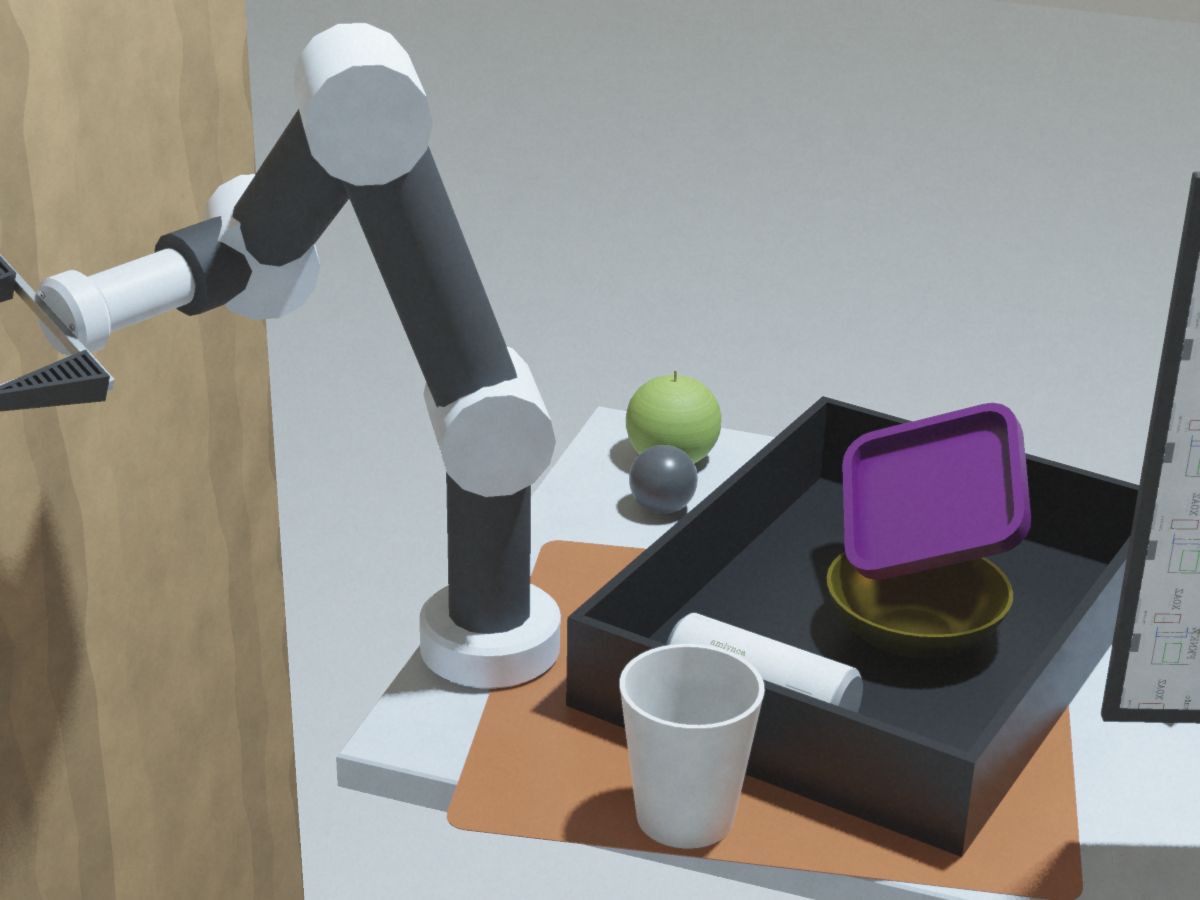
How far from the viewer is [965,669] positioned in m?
1.47

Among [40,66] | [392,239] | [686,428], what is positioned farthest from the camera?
[686,428]

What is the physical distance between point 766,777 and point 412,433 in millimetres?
2095

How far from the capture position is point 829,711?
1300 millimetres

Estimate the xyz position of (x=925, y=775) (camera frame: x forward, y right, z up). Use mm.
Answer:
(1280, 206, -206)

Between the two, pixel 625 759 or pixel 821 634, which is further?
pixel 821 634

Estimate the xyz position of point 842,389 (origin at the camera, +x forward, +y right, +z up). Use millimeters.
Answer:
(3563, 428, 107)

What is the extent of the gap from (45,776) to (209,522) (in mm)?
305

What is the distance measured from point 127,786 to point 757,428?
178.6 cm

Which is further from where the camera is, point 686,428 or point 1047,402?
point 1047,402

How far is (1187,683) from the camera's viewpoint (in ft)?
4.12

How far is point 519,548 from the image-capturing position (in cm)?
141.9

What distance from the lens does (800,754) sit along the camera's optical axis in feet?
4.36

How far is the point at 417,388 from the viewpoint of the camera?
3.53 m

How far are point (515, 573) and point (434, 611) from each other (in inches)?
3.09

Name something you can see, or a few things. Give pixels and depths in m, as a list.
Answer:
- bowl [922, 606]: 1.535 m
- tray [936, 492]: 1.519 m

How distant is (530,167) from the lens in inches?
176.78

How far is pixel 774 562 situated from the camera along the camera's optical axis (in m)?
1.59
